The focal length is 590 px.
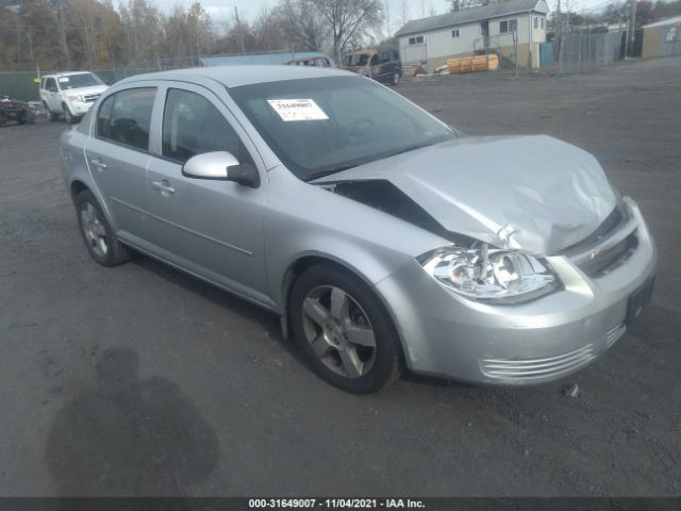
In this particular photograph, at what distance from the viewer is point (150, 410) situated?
3217 mm

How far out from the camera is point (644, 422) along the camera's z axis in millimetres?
2828

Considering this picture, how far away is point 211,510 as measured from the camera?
2504 mm

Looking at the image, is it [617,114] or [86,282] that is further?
[617,114]

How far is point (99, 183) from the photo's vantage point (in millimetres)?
4961

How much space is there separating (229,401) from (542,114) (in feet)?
41.1

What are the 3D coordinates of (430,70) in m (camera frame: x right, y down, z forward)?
(7.67, -15.75, 50.69)

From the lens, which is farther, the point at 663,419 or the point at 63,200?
the point at 63,200

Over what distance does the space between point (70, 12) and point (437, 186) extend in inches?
2224

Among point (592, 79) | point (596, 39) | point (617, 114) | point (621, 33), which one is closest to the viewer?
point (617, 114)

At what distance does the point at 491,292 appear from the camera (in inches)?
103

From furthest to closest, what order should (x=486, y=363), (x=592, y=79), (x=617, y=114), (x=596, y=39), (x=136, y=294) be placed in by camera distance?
(x=596, y=39) → (x=592, y=79) → (x=617, y=114) → (x=136, y=294) → (x=486, y=363)

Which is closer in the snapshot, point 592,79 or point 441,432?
point 441,432

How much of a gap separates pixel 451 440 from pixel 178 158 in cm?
257

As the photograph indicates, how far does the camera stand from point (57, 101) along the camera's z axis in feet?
78.3

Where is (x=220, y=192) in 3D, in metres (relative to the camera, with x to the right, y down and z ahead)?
(-0.73, -0.39, 3.62)

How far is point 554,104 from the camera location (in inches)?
623

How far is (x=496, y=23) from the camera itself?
48125 mm

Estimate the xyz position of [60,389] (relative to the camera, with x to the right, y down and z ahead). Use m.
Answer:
(-1.65, 0.79, 3.49)

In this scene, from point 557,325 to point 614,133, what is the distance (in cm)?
929

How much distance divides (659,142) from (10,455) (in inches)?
384

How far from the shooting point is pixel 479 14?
49.0 metres

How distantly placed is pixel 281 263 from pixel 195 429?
980mm
